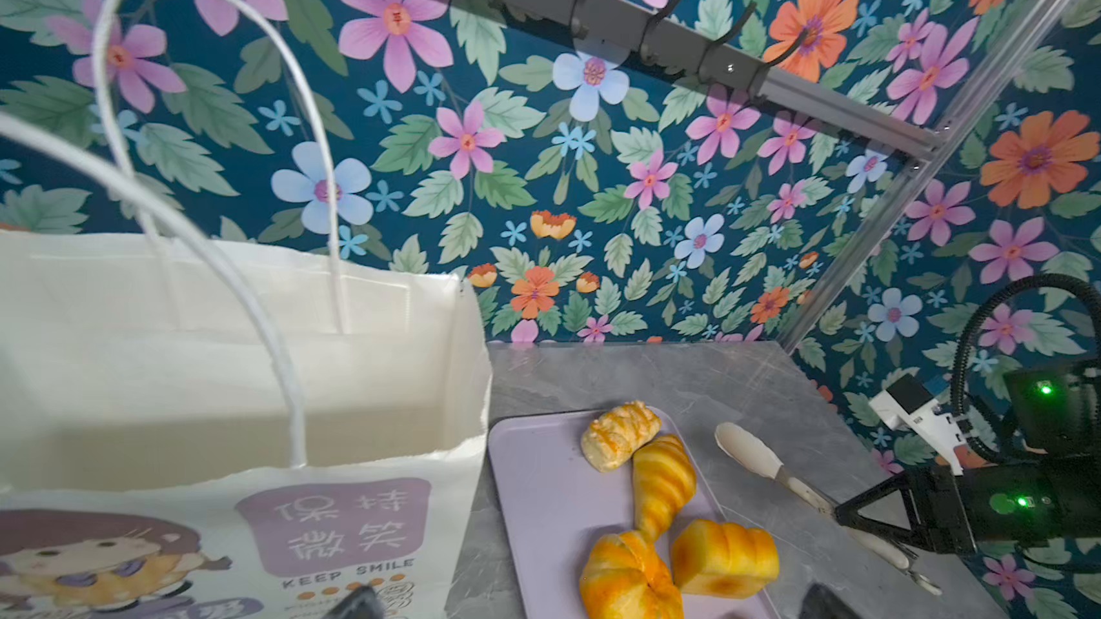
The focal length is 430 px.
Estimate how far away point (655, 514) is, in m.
0.487
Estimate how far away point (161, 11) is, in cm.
31.9
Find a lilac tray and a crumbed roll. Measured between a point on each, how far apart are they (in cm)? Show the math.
Lilac tray: pixel (565, 505), depth ~ 48.9 cm
Crumbed roll: pixel (621, 430), depth ~ 53.4 cm
Difference in the image plane ~ 9.8 cm
Depth difference = 53.4 - 48.9 = 4.5 cm
Distance = sqrt(difference in the image plane**2 + depth difference**2) = sqrt(9.8**2 + 4.5**2) = 10.8 cm
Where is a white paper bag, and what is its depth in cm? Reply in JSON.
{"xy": [178, 554], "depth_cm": 18.3}
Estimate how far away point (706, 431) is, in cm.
65.6
